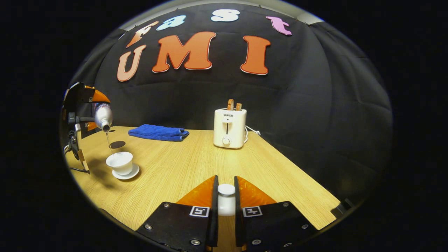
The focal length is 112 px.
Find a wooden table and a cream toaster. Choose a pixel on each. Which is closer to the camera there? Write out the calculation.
Wooden table: pixel (196, 164), depth ≈ 31.1 cm
Cream toaster: pixel (229, 127), depth ≈ 42.7 cm
Depths: 31.1 < 42.7
Closer: wooden table
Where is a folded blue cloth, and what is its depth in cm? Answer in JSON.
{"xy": [158, 133], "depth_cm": 50.8}
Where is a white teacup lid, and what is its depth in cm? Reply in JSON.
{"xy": [226, 204], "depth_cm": 8.7}
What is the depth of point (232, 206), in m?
0.084
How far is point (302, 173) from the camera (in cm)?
25.5
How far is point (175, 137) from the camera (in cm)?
49.2
